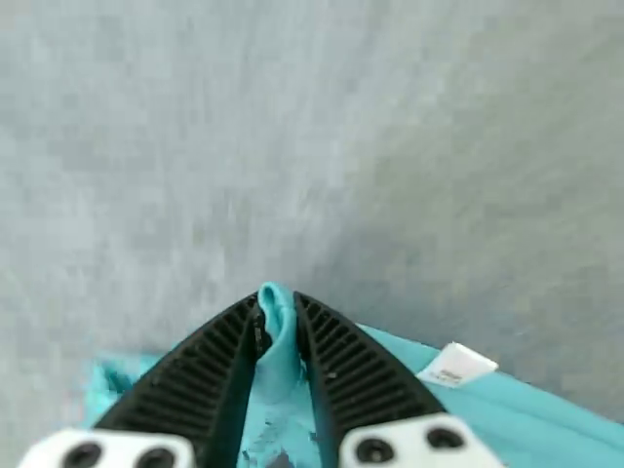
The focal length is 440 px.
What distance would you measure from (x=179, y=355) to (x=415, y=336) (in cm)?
16.2

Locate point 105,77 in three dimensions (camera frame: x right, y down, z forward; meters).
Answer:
(-0.083, -0.064, 0.189)

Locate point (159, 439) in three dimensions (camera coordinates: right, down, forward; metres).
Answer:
(-0.023, 0.034, 0.073)

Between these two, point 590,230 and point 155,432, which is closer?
point 155,432

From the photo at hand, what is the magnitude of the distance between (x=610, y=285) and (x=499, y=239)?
0.069 metres

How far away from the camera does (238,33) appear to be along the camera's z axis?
18.7cm

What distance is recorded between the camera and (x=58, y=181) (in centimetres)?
20.0

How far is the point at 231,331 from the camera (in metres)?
0.112

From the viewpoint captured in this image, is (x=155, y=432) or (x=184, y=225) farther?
(x=184, y=225)

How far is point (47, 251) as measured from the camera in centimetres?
20.7

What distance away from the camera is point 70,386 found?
0.737ft

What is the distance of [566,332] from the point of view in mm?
239

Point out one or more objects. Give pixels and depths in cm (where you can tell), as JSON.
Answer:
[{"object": "white label", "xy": [457, 364]}, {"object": "teal shirt", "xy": [526, 414]}, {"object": "grey tabletop", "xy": [293, 128], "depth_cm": 20.0}]

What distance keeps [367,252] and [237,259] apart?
63 millimetres

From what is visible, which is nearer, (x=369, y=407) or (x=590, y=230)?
(x=369, y=407)

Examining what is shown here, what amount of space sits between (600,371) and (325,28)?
23.3 cm

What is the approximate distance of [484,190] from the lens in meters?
0.215

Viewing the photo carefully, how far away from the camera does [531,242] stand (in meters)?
0.224
